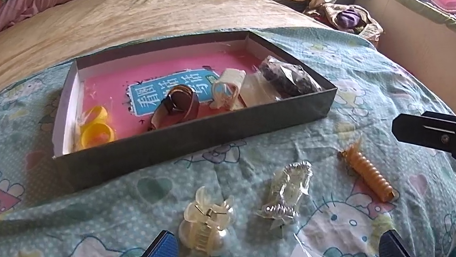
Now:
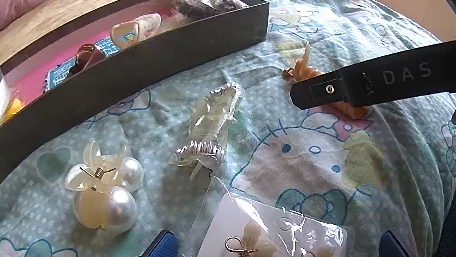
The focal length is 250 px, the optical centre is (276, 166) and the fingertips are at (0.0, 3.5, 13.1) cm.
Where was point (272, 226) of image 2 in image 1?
out of view
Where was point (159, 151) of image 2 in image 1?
[245, 201]
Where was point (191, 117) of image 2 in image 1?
[271, 179]
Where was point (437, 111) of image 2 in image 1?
[445, 202]
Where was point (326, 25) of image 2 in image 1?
[375, 109]
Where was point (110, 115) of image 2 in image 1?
[206, 161]
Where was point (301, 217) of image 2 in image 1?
out of view
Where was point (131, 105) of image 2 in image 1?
[224, 156]
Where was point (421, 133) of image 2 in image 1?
[428, 219]
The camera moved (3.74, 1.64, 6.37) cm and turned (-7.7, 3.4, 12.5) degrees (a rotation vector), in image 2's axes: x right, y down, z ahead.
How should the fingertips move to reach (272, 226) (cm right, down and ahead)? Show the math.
Same point in image 1: out of view, so can't triangulate
Depth by eye ~ 10.8 cm
Right of the camera = (x - centre x) * depth / focal length = (272 - 276) * 10.8 / 250 = -0.2 cm
Down from the camera = (y - centre y) * depth / focal length = (226 - 166) * 10.8 / 250 = 2.6 cm
From the fingertips = (right, down, depth) - fingertips = (-0.2, 2.6, 10.8) - (0.0, 3.5, 13.1) = (-0.2, -0.9, -2.3) cm
Between the fingers? maybe
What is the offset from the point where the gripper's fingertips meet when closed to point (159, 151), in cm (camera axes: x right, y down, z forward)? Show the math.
Same point in image 1: (245, 201)
Lens distortion: too large to triangulate
Depth by eye ~ 13.8 cm
Right of the camera ~ -7.0 cm
Down from the camera ~ -0.8 cm
From the fingertips = (right, down, depth) - fingertips = (-7.0, -0.8, 13.8) - (0.0, 3.5, 13.1) = (-7.0, -4.3, 0.7) cm
Between the fingers? no
